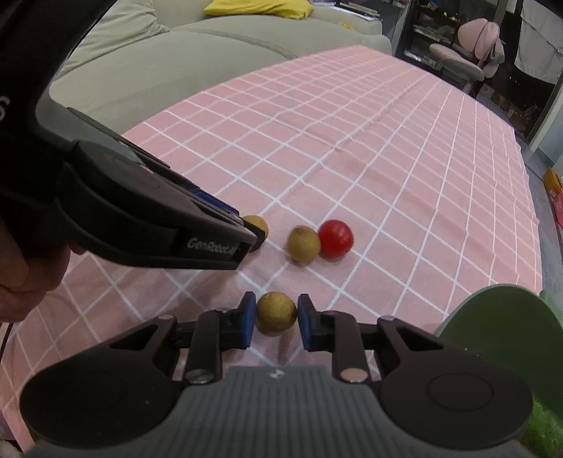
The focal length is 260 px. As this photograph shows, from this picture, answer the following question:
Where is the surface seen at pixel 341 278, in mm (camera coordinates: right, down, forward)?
(49, 32, 198)

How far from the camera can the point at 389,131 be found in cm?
33.5

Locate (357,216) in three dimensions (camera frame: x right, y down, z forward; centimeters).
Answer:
(7.3, -2.0, 23.5)

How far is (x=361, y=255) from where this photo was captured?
21.2 cm

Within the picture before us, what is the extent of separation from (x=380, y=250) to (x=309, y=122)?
19.8 centimetres

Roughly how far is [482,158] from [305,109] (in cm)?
33.0

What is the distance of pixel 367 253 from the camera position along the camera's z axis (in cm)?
21.3

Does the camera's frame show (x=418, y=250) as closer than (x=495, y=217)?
Yes

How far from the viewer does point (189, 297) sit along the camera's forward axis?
0.18m

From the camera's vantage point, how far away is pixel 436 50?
1287 millimetres

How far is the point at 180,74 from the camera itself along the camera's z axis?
409 millimetres

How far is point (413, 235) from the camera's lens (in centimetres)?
22.9

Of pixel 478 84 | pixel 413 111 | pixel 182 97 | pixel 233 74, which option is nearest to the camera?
pixel 182 97

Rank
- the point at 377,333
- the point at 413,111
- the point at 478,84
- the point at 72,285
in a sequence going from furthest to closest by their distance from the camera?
the point at 478,84 > the point at 413,111 > the point at 72,285 > the point at 377,333

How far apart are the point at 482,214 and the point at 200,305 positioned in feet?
1.11

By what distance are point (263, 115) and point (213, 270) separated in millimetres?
228

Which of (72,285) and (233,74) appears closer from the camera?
(72,285)

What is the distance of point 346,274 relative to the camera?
0.658 feet

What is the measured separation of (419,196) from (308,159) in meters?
0.13

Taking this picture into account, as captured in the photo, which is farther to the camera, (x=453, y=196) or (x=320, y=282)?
(x=453, y=196)

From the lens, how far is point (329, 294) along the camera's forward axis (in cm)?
19.0

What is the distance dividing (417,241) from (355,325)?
0.578ft

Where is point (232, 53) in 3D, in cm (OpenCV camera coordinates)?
(-10.7, -43.0, 50.1)
